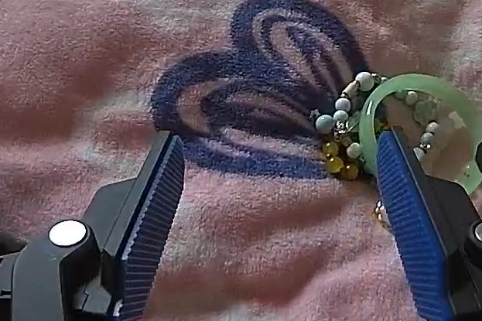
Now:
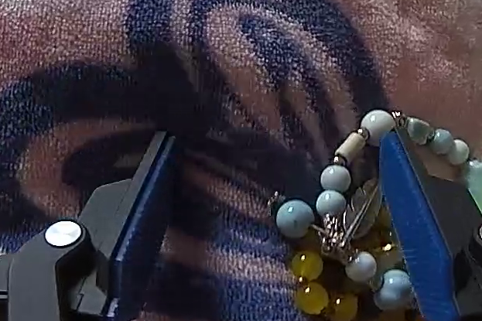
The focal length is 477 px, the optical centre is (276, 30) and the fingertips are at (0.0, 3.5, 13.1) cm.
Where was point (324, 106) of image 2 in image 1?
[334, 68]
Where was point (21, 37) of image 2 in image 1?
[176, 42]
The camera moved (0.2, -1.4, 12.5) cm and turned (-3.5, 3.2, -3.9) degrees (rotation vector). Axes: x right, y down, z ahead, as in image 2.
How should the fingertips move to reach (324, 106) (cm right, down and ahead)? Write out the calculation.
In image 1: (334, 68)
Lens distortion: small
Corrected for the turn = (334, 68) rotated by (3.5, -3.2, 3.9) degrees = (305, 42)
Parallax in y = 42 − 106 = -64 px
Pixels from centre = 42 − 30 = 12 px
Depth = (focal length × move down − pixels from centre × move ahead) / parallax = (477 × (-1.4) − 12 × 12.5) / (-64) = (-667.8 − 150) / (-64) = -817.8 / (-64) = 12.8 cm
Right of the camera = (x − centre x) × depth / focal length = (324 − 276) × 12.8 / 477 = 1.3 cm
Down from the camera = (y − centre y) × depth / focal length = (106 − 30) × 12.8 / 477 = 2.0 cm
From the fingertips = (right, down, depth) − fingertips = (1.3, 2.0, 12.8) − (0.0, 3.5, 13.1) = (1.3, -1.5, -0.3) cm
Between the fingers? maybe
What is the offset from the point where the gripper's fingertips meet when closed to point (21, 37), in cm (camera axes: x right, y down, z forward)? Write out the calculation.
In image 1: (176, 42)
Lens distortion: too large to triangulate
Depth ≈ 11.2 cm
Right of the camera ≈ -6.7 cm
Down from the camera ≈ 0.2 cm
From the fingertips = (right, down, depth) − fingertips = (-6.7, 0.2, 11.2) − (0.0, 3.5, 13.1) = (-6.7, -3.3, -1.9) cm
Between the fingers? no
